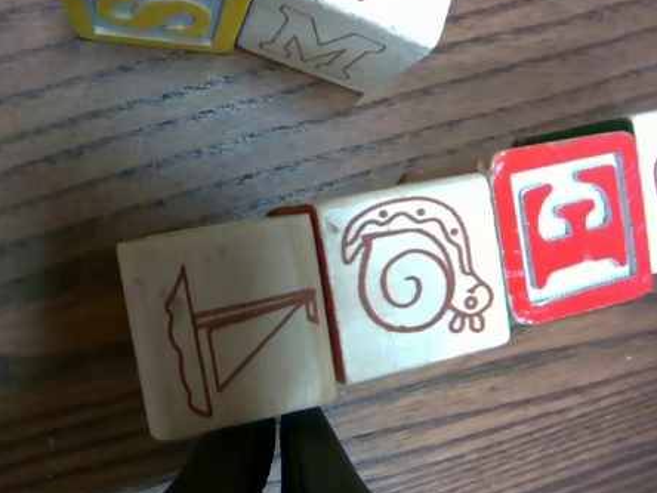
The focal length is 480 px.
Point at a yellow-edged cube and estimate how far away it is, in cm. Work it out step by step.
Position in the image: (154, 12)
Edges: (68, 14), (244, 14)
Apparent size = 244 − 68 = 176 px
True size ≈ 3.1 cm
Distance from the camera = focal length × true size / apparent size = 480 × 3.1 / 176 = 8.5 cm
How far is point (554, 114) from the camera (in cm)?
11.5
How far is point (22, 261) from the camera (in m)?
0.094
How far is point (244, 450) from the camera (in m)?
0.069
